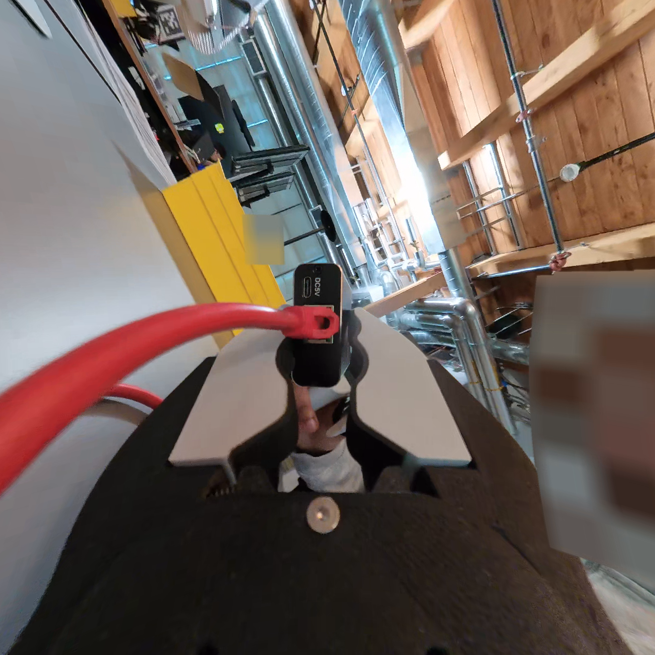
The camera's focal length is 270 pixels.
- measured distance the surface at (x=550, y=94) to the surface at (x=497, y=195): 3.3 feet.
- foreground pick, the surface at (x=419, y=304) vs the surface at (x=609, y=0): The surface at (x=609, y=0).
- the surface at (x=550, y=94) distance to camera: 6.4 feet.
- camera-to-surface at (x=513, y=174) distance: 8.8 feet.
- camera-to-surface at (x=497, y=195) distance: 9.5 feet.
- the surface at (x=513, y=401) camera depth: 10.5 feet.
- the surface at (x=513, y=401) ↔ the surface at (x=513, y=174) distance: 8.0 feet.
